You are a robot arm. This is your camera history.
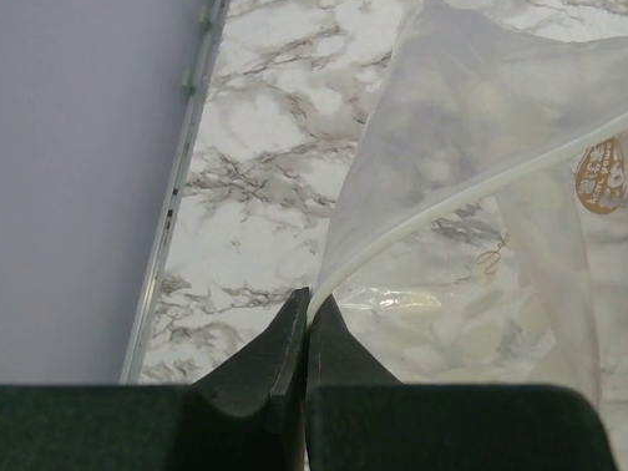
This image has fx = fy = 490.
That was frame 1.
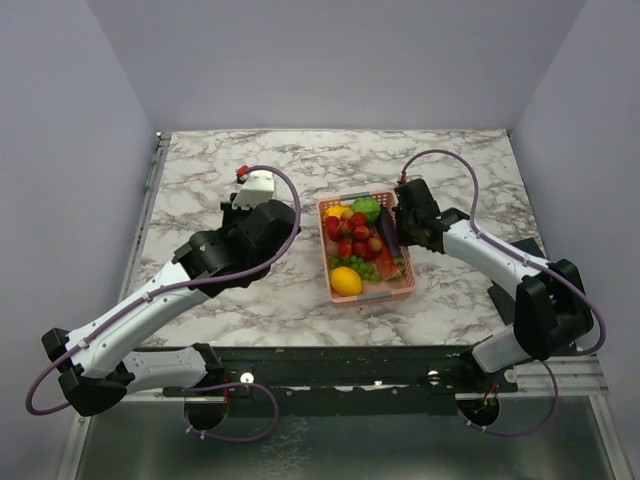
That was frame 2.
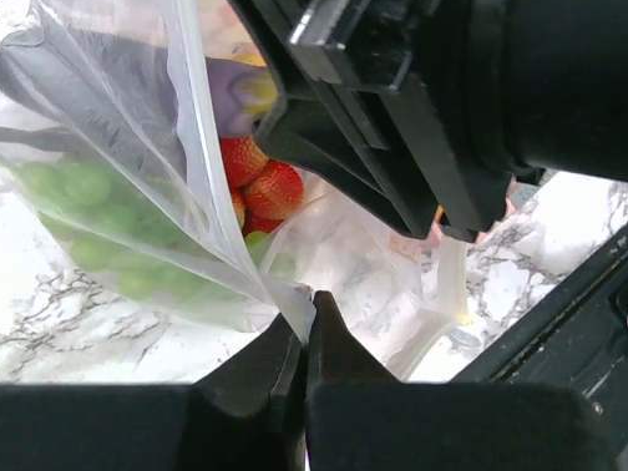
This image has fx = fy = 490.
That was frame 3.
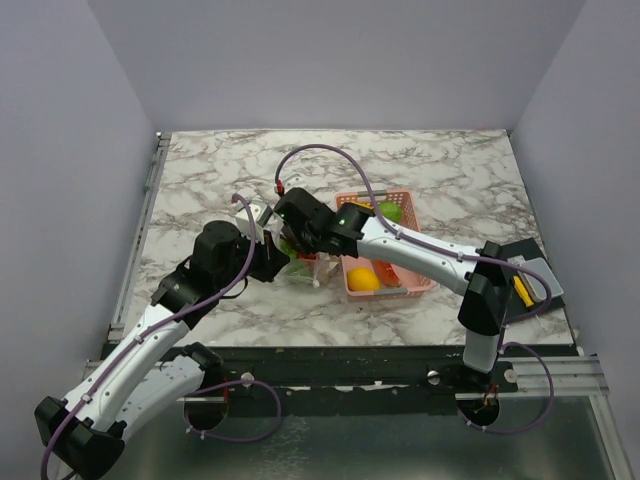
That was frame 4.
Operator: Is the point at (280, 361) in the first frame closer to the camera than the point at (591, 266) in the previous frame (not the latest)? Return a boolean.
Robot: True
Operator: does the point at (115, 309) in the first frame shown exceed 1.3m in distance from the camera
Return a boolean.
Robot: False
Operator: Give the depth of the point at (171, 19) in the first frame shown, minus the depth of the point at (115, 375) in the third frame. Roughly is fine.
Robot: 0.33m.
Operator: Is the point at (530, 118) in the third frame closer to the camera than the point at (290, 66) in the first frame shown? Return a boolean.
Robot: True
